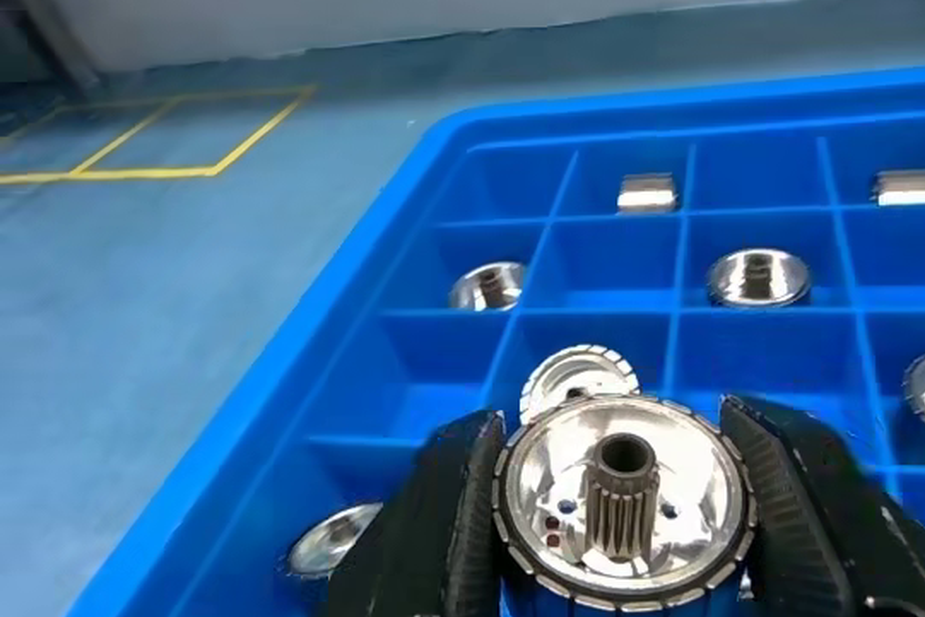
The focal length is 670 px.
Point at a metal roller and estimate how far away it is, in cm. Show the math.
Pixel: (618, 542)
Endpoints: (501, 538), (753, 538)
Size in pixels = 753 - 501 = 252 px
Actual size ≈ 3.1 cm
Distance = focal length · actual size / size in pixels = 670 · 3.1 / 252 = 8.2 cm
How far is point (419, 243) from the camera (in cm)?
24.9
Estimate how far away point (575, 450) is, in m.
0.09
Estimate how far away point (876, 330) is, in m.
0.19
